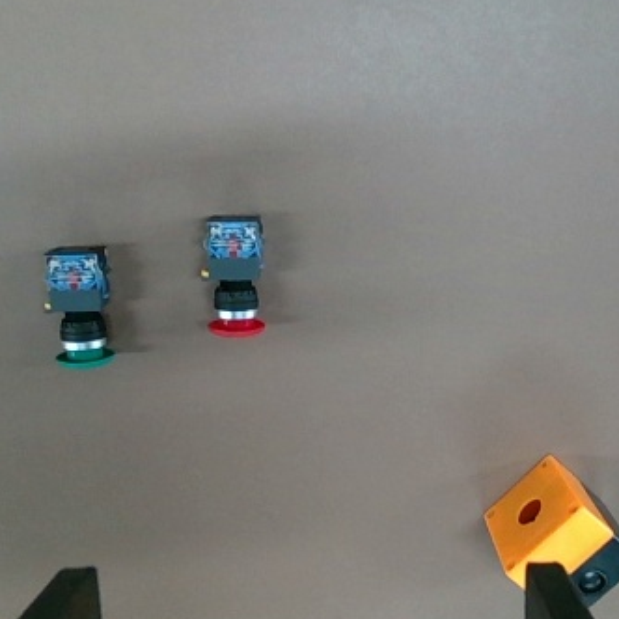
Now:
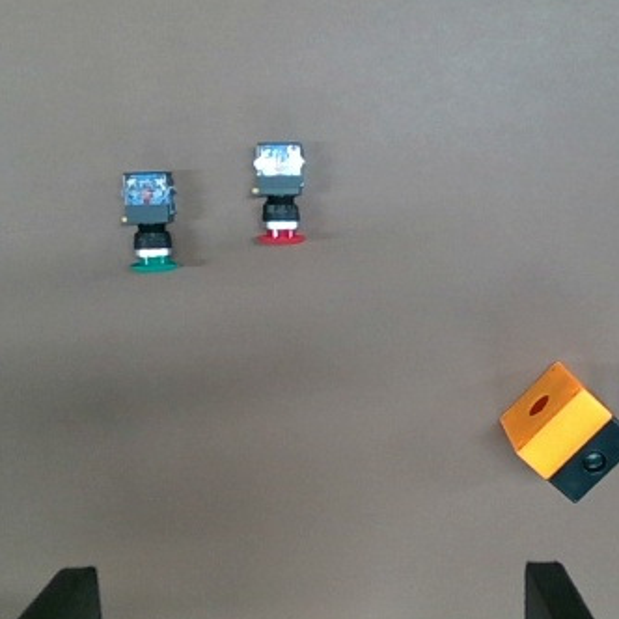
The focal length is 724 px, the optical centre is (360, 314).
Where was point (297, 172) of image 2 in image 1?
[254, 253]
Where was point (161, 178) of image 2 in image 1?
[91, 258]
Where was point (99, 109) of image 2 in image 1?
[14, 170]
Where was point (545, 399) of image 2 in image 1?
[537, 506]
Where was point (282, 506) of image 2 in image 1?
[239, 608]
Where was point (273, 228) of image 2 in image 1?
[226, 317]
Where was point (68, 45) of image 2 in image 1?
out of view
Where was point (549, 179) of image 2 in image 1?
[546, 258]
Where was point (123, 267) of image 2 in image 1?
[48, 358]
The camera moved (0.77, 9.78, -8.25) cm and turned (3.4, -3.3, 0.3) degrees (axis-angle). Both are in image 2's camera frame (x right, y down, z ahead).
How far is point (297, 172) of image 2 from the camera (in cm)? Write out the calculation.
Same point in image 1: (254, 253)
Lens distortion: small
Corrected for the turn = (254, 253) rotated by (-3.4, 3.3, -0.3) degrees = (296, 297)
Disparity in y = 297 - 172 = 125 px
Pixels from centre = 297 - 314 = -17 px
Depth = (focal length · move down - pixels from centre · move ahead) / disparity = (724 · 9.78 - (-17) · (-8.25)) / 125 = (7080.72 - 140.25) / 125 = 6940.47 / 125 = 55.5 cm
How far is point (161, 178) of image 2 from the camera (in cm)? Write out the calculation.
Same point in image 1: (91, 258)
Lens distortion: small
Corrected for the turn = (91, 258) rotated by (-3.4, 3.3, -0.3) degrees = (138, 303)
Disparity in y = 303 - 178 = 125 px
Pixels from centre = 303 - 314 = -11 px
Depth = (focal length · move down - pixels from centre · move ahead) / disparity = (724 · 9.78 - (-11) · (-8.25)) / 125 = (7080.72 - 90.75) / 125 = 6989.97 / 125 = 55.9 cm
